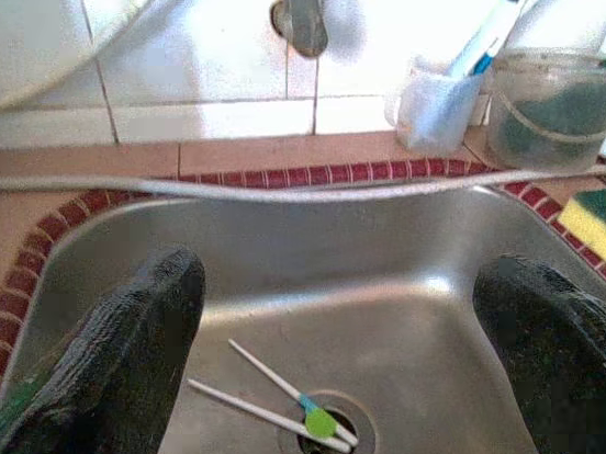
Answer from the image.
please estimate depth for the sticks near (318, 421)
About 36.7 cm.
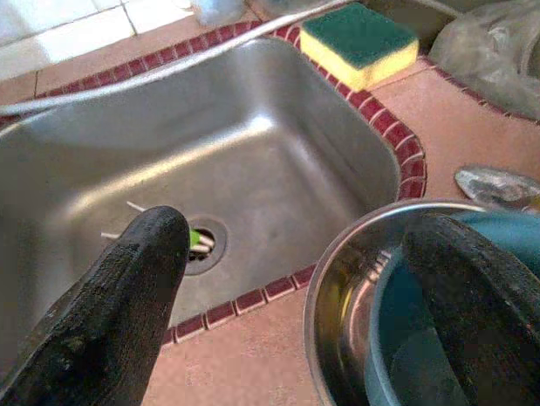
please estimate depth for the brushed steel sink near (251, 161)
About 48.7 cm.
